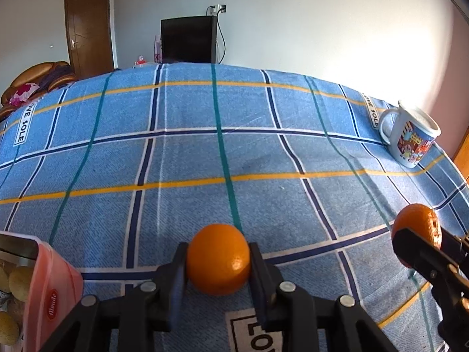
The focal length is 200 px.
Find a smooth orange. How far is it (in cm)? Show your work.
Location: (218, 258)
Opposite edges: (186, 259), (250, 259)
Apparent size = 250 - 186 = 64 px
Actual size ~ 3.3 cm
Distance = focal length * actual size / apparent size = 200 * 3.3 / 64 = 10.3 cm
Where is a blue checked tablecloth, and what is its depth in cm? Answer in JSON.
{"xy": [191, 156], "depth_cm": 19.9}
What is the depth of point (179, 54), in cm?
140.8
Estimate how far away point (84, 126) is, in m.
0.208
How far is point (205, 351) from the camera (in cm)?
9.0
